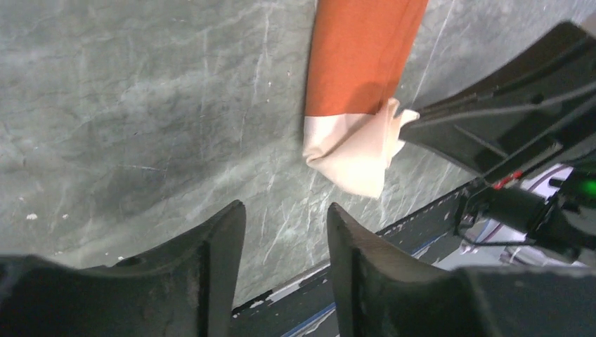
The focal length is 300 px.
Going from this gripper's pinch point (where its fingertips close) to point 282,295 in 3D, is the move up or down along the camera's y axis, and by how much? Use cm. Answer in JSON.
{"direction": "down", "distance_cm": 8.7}

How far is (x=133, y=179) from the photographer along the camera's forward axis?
0.145m

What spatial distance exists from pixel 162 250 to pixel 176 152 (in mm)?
79

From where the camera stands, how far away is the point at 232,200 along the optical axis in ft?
0.608

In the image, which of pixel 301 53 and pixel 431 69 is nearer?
pixel 301 53

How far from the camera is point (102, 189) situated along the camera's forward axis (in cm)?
13.8

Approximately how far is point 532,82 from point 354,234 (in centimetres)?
18.2

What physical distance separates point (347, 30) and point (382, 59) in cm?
4.0

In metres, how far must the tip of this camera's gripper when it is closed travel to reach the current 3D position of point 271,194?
0.055

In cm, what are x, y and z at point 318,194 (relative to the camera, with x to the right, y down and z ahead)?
(1.6, 1.9, 23.2)

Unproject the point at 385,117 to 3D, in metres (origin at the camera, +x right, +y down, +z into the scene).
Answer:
(0.056, -0.034, 0.194)

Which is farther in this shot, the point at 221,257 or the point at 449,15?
the point at 449,15

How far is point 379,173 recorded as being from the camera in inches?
7.66

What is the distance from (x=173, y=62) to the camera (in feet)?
0.447

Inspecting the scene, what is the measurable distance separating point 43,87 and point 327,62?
0.134m

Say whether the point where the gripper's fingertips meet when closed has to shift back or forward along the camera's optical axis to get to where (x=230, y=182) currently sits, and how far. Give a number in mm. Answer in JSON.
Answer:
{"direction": "forward", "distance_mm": 31}

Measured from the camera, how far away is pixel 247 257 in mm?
213

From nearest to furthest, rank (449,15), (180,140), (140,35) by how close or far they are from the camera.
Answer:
(140,35) < (180,140) < (449,15)

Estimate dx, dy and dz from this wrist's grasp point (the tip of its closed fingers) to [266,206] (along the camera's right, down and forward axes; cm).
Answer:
(-1.4, 0.7, 5.5)

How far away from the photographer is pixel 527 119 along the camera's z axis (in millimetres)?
200

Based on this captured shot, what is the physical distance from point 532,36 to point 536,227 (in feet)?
0.805

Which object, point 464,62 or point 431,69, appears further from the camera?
point 464,62

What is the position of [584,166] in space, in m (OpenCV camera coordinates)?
(0.230, -0.003, 0.240)

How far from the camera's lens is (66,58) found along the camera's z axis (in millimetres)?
113

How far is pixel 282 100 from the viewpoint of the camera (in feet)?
0.587

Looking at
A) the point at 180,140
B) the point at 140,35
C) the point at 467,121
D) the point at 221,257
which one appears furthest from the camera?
the point at 467,121

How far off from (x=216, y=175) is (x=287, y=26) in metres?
0.091
